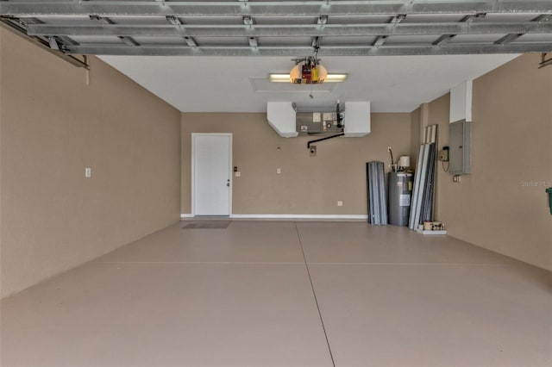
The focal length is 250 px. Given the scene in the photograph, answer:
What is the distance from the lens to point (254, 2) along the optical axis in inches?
75.1

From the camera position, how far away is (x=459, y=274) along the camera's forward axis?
285 cm

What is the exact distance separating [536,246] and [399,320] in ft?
8.39

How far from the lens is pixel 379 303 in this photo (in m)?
2.19

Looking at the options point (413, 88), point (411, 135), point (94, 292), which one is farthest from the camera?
point (411, 135)

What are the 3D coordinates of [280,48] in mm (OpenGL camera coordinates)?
(49, 1386, -2613)

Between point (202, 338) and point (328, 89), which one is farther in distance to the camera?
point (328, 89)

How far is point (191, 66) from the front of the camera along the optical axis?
12.1 ft

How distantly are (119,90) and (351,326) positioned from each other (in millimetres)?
4380

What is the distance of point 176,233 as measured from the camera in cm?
494

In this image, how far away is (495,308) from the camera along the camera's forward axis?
211cm

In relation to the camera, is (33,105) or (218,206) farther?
(218,206)

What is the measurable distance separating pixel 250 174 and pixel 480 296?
5014 mm

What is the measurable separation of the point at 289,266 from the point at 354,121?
3.86 metres

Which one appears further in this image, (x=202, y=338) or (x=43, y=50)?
(x=43, y=50)

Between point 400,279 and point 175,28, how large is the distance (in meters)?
3.32

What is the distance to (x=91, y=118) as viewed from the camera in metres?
3.33

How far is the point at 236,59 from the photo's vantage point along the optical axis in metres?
3.46

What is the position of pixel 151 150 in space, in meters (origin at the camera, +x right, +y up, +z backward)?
(-2.40, 0.64, -4.90)

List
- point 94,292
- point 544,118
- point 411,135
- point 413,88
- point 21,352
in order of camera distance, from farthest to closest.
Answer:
1. point 411,135
2. point 413,88
3. point 544,118
4. point 94,292
5. point 21,352

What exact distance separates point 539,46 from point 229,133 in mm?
5475

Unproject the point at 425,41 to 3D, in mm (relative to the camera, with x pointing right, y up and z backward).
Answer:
(1550, 1470, -2637)

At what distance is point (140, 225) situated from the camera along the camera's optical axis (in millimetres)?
4496
